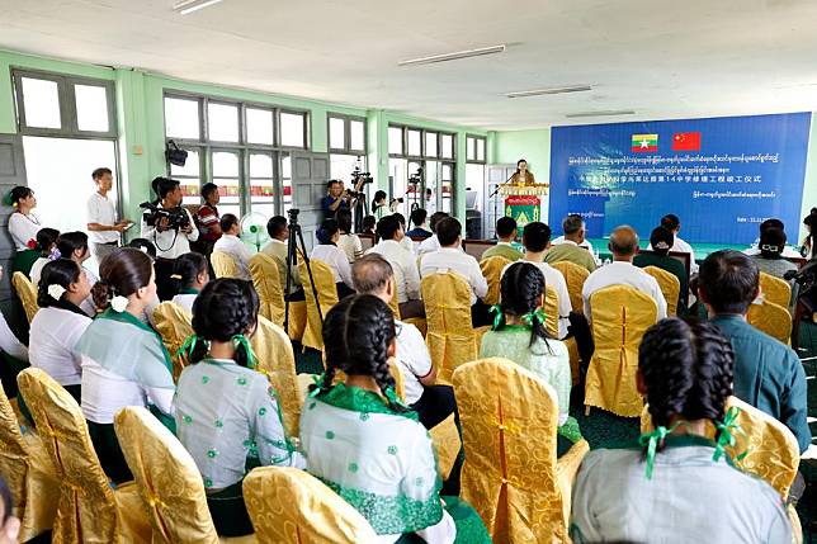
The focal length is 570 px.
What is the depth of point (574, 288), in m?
4.09
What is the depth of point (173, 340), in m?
2.74
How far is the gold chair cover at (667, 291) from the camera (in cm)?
385.7
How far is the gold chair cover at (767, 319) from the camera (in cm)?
371.5
